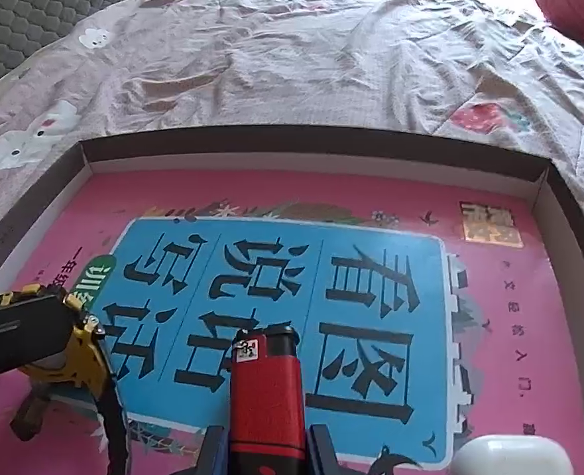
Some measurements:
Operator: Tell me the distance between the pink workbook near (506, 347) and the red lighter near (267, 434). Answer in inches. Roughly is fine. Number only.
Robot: 4
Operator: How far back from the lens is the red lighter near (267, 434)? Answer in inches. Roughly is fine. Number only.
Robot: 4
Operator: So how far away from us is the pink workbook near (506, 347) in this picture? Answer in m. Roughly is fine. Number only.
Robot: 0.15
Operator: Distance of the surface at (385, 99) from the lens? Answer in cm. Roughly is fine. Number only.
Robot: 33
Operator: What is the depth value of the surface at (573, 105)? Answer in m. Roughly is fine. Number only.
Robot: 0.35
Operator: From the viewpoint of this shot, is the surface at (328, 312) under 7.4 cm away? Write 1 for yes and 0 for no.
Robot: 0
